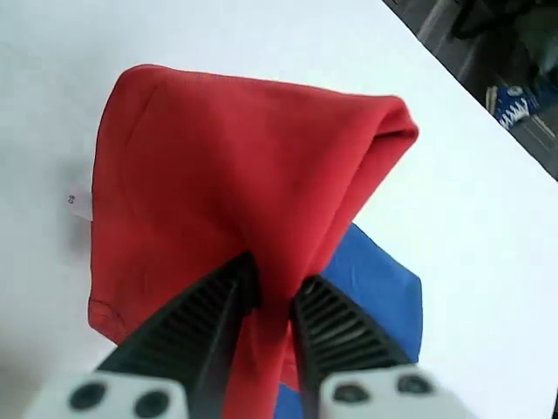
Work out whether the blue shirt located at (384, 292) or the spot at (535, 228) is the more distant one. spot at (535, 228)
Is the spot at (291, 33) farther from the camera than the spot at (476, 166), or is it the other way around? spot at (476, 166)
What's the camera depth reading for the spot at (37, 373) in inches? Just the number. 10.3
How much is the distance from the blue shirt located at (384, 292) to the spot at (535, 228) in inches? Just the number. 10.7
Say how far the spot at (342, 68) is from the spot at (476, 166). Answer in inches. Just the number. 7.9
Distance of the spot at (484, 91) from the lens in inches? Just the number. 62.1
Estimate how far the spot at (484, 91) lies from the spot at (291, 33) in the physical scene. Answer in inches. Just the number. 57.6
